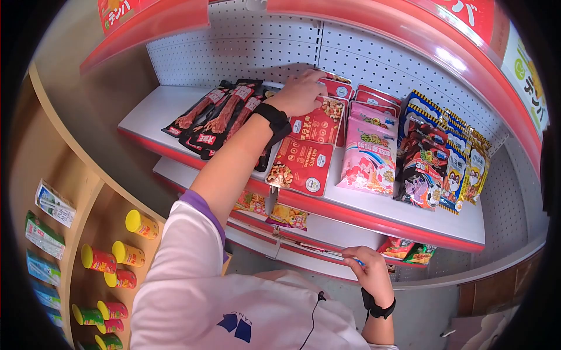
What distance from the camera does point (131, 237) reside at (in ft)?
1.42

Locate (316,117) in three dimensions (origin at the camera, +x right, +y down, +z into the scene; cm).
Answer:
(7.9, -12.1, 38.5)

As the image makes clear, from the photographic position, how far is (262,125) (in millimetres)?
277

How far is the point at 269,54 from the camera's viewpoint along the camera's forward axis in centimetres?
40.2

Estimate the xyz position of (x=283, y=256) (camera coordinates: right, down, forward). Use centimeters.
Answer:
(1.8, 57.6, 111.6)

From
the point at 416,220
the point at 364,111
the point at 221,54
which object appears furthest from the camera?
the point at 221,54

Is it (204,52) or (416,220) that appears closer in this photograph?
(416,220)

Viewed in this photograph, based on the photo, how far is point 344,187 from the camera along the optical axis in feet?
1.10

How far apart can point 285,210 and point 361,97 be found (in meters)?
0.41

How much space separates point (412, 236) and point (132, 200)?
682 mm

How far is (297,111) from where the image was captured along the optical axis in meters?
0.30

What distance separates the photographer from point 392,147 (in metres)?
0.34

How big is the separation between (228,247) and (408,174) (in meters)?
1.34

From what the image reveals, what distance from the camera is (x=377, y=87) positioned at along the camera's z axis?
1.207 feet

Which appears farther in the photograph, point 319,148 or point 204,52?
point 204,52

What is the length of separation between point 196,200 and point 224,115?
0.752 feet

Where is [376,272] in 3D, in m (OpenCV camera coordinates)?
(0.176, 0.187, 0.258)

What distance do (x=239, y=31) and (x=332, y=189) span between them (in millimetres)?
462

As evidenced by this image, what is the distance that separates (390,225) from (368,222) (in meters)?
0.05

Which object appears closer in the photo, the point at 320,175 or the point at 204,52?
the point at 320,175

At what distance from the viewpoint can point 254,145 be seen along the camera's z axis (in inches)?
10.87

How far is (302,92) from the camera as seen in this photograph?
0.983 ft

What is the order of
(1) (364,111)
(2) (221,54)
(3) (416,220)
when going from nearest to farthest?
(3) (416,220) < (1) (364,111) < (2) (221,54)
